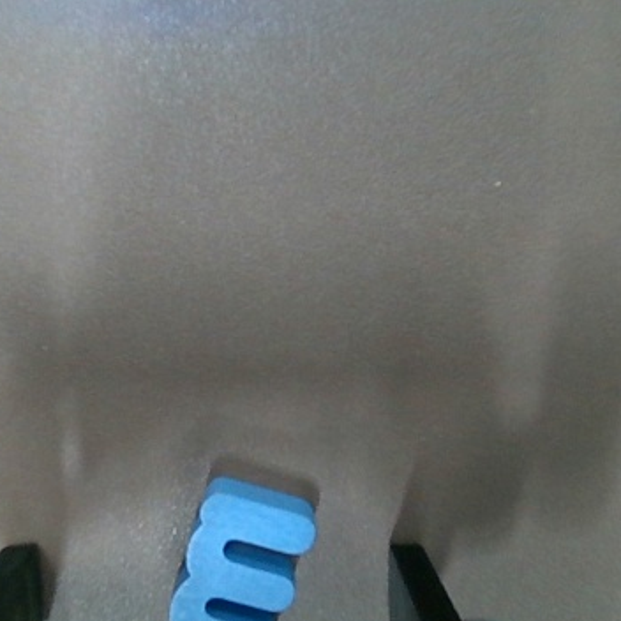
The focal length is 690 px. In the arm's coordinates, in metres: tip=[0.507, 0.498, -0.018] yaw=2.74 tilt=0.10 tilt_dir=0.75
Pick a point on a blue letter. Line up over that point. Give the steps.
Blue letter: pixel (242, 570)
Where the gripper would land: (214, 560)
Error right in the image: about 0.009 m
Error up in the image: about 0.012 m
Image right, in the arm's axes = (cos(yaw), sin(yaw)) = (cos(2.74), sin(2.74)) = (-0.920, 0.391)
Image up, in the arm's axes = (-sin(yaw), cos(yaw)) = (-0.391, -0.920)
Move = error right * image right + error up * image up = 0.009 * (-0.920, 0.391) + 0.012 * (-0.391, -0.920) = (-0.013, -0.008) m
New position = tip + move = (0.507, 0.498) + (-0.013, -0.008) = (0.494, 0.490) m
Distance to move = sqrt((-0.013)^2 + (-0.008)^2) = 0.015 m
Lined up to begin with (within 0.02 m)? 0.015 < 0.02, so yes
